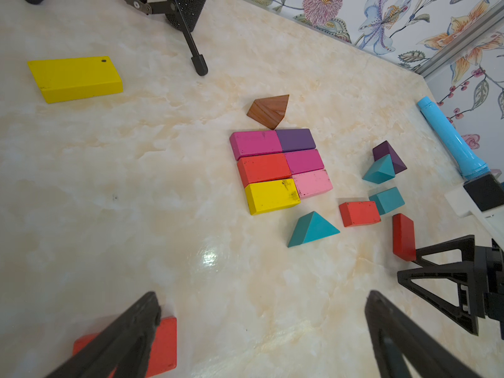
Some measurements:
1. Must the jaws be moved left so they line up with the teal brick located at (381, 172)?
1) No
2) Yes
1) No
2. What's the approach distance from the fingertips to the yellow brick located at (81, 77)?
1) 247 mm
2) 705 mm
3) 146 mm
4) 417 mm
3) 146 mm
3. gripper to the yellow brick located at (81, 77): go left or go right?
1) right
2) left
2) left
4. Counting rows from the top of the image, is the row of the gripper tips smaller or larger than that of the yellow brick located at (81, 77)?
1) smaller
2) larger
2) larger
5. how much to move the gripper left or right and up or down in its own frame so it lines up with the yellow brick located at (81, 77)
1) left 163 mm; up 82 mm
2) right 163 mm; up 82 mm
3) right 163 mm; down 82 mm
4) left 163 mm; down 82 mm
1) left 163 mm; up 82 mm
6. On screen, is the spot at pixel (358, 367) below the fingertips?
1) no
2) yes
2) yes
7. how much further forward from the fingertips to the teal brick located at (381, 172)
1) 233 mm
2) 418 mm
1) 233 mm
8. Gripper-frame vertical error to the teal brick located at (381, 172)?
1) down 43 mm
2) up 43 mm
1) down 43 mm
